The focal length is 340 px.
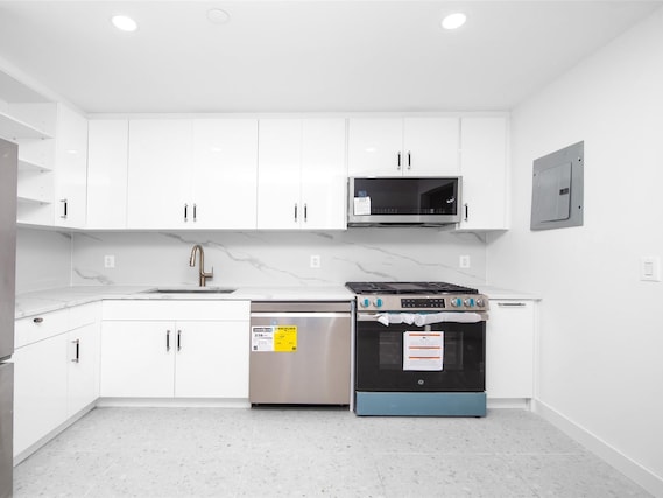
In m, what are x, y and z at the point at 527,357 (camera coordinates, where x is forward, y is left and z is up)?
(2.42, -1.37, -0.76)

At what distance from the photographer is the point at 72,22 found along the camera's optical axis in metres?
1.58

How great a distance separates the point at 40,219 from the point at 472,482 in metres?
3.01

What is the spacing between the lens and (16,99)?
214 cm

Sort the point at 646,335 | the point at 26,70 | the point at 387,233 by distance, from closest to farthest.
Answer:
the point at 646,335 < the point at 26,70 < the point at 387,233

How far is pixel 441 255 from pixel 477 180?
2.31 ft

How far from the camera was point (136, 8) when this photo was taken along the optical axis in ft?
4.97

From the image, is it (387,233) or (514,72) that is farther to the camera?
(387,233)

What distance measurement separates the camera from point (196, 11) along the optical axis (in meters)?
1.54

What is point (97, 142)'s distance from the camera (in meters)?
2.53

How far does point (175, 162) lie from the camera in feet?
8.42

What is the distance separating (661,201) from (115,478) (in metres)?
2.88

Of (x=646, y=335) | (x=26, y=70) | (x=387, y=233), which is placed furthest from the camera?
(x=387, y=233)

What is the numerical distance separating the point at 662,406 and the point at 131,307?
2983mm

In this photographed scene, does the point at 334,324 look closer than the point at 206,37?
No

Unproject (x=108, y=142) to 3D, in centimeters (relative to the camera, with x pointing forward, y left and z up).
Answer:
(253, 173, 82)

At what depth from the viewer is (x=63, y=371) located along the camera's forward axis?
1900 millimetres

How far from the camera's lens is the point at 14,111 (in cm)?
219

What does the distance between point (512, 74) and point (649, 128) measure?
83cm

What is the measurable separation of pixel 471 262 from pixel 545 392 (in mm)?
1109

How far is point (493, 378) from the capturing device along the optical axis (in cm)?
241

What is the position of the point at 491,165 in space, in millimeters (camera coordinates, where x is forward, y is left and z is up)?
(2684, -1240, 655)

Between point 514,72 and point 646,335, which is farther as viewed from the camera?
point 514,72
